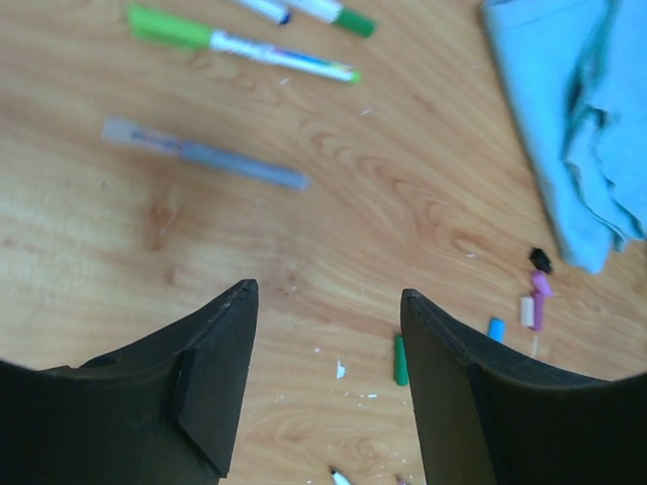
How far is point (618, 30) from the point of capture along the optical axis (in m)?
0.372

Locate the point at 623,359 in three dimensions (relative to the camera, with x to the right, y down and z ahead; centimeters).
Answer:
(41.3, 15.9, 54.8)

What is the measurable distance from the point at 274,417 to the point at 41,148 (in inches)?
8.38

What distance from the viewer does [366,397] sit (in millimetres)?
314

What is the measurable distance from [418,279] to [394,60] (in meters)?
0.171

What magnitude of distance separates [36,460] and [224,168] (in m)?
0.207

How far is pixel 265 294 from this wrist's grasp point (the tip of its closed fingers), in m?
0.119

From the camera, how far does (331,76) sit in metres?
0.257

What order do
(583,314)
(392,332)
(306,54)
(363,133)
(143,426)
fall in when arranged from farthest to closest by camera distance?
1. (583,314)
2. (392,332)
3. (363,133)
4. (306,54)
5. (143,426)

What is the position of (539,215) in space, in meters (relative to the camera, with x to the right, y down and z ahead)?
(0.217, -0.031, 0.405)

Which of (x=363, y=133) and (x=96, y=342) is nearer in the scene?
(x=96, y=342)

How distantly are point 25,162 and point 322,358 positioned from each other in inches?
8.37

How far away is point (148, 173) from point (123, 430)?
185 millimetres

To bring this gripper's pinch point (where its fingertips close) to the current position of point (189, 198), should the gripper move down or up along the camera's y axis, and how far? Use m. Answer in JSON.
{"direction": "up", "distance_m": 0.046}

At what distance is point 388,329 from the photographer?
318mm

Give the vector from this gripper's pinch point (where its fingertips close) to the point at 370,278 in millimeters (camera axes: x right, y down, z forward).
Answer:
(32, 6, 153)

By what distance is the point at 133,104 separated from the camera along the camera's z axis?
0.208m

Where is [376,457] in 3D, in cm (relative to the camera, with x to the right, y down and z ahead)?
(3.9, 17.6, 32.7)

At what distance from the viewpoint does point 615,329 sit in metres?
0.525

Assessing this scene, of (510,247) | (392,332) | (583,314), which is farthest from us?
(583,314)

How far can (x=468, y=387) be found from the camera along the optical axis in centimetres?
7.5

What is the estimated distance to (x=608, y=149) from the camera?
15.66 inches

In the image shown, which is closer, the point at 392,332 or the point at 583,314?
the point at 392,332

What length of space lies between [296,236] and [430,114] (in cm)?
15.0

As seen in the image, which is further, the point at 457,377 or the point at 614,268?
the point at 614,268

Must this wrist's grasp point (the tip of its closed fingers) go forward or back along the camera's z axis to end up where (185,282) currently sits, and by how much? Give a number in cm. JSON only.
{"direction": "forward", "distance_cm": 8.3}

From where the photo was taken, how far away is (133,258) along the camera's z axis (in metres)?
0.217
